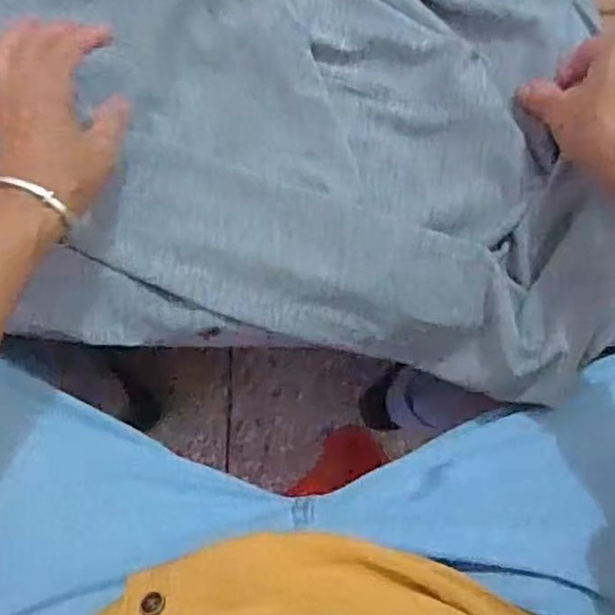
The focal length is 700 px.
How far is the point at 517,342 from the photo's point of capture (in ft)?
1.52

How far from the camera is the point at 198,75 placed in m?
0.50

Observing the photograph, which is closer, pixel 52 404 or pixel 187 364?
pixel 52 404

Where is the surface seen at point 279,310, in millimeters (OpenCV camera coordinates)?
(-22, 4, 484)

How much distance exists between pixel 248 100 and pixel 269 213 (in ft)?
0.28

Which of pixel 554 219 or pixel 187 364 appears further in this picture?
pixel 187 364

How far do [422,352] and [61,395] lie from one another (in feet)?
0.84

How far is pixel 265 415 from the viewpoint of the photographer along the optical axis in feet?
3.07

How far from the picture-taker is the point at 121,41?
47.8 centimetres

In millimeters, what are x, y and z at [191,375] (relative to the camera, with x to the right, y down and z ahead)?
(-160, 94, 925)

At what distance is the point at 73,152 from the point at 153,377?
564 mm

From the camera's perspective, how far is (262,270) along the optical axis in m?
0.47

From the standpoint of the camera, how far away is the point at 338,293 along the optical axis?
478mm

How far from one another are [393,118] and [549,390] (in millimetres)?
214

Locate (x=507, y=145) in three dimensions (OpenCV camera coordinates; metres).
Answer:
(0.132, -0.107, 0.486)

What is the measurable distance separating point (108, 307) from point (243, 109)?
16.8 centimetres

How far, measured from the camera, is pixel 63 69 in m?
0.40

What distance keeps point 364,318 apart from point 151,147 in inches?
7.49

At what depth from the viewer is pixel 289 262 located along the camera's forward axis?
0.47 meters

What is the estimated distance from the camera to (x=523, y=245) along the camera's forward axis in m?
0.47
